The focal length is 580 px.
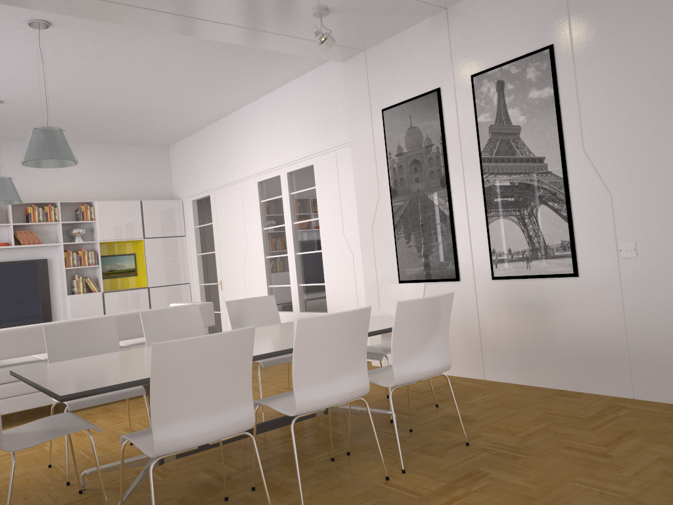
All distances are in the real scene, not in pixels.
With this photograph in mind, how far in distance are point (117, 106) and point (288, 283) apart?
10.9 feet

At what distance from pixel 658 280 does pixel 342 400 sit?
7.98 feet

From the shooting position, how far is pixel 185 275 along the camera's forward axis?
401 inches

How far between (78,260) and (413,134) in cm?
611

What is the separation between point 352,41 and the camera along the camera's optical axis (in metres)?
5.81

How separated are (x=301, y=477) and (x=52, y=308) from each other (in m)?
7.23

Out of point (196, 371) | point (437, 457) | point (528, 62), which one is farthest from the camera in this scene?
point (528, 62)

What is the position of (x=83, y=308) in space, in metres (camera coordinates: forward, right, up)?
(9.10, -3.96, -1.07)

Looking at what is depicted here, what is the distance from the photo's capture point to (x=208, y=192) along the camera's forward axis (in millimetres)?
9456

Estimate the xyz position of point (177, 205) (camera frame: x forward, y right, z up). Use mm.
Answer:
(10197, -2777, 609)

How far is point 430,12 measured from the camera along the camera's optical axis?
5.28m

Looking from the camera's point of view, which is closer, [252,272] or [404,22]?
[404,22]

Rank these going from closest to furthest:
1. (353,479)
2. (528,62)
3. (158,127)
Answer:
(353,479) → (528,62) → (158,127)

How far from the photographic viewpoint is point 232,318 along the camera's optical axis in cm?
475

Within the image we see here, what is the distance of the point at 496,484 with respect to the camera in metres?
2.88

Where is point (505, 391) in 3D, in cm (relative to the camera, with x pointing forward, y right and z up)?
(466, 135, -121)

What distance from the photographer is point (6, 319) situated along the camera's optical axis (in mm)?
8626

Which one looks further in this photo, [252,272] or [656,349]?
[252,272]

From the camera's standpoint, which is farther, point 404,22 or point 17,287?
point 17,287

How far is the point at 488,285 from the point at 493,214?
618mm

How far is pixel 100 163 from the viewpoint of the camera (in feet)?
32.2

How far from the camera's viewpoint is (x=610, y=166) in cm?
415

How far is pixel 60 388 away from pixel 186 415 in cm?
66
